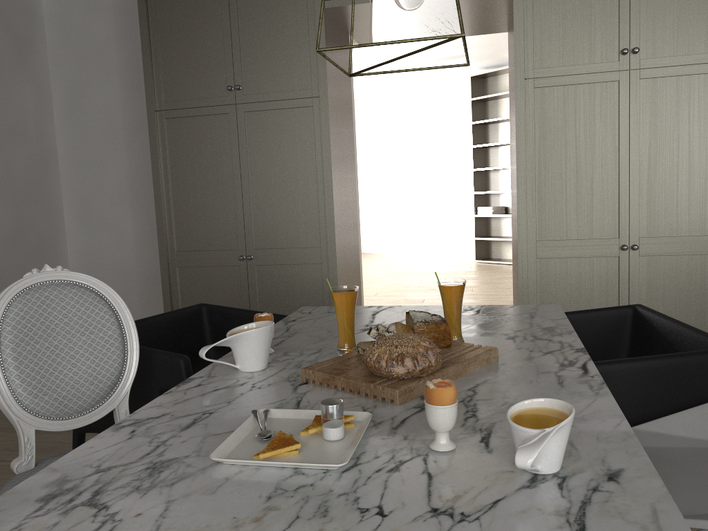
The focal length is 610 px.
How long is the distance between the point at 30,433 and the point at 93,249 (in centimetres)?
303

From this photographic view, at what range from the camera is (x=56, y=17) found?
13.3 feet

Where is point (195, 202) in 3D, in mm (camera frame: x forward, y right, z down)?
(3466, -897, -358)

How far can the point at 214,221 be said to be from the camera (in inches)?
136

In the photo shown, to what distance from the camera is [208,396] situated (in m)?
1.22

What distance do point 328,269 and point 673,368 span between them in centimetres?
216

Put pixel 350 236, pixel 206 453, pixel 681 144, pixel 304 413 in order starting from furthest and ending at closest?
pixel 350 236, pixel 681 144, pixel 304 413, pixel 206 453

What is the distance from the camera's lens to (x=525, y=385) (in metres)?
1.19

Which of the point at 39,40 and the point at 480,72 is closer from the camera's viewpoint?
the point at 39,40

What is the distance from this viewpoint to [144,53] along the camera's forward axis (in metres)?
3.39

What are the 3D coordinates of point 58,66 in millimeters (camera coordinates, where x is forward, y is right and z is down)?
(4111, -1982, -1333)

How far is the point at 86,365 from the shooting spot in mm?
1517

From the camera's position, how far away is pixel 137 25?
3950 mm

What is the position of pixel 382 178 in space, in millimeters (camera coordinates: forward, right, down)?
(9713, 455, -1375)

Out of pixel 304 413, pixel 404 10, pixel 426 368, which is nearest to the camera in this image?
pixel 304 413

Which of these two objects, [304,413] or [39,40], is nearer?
[304,413]

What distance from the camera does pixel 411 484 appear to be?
2.67 feet

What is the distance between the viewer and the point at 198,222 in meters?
3.48

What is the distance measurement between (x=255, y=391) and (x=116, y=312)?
22.3 inches

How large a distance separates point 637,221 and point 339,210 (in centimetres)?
151

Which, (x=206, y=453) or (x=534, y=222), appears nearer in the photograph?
(x=206, y=453)

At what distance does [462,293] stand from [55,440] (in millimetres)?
1997

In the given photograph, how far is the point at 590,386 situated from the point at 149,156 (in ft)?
11.6
